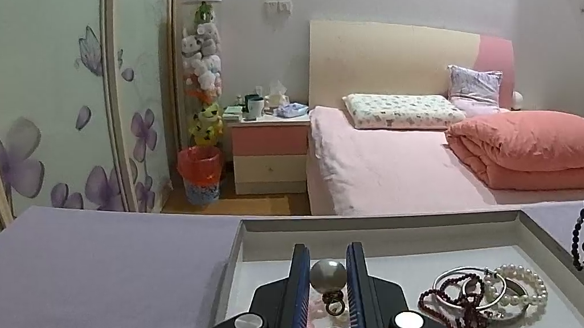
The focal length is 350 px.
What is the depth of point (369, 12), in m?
2.085
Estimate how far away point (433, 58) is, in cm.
215.5
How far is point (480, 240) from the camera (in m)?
0.365
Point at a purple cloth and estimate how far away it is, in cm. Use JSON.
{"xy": [64, 288], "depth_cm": 25.4}
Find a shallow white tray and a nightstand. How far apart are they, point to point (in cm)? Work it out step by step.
Shallow white tray: at (409, 250), depth ≈ 35.4 cm
Nightstand: at (270, 147), depth ≈ 195.8 cm
Gap in the image plane ≈ 45.2 cm
Depth gap = 195.8 - 35.4 = 160.4 cm
Distance = √(gap in the image plane² + depth gap²) = √(45.2² + 160.4²) = 166.6 cm
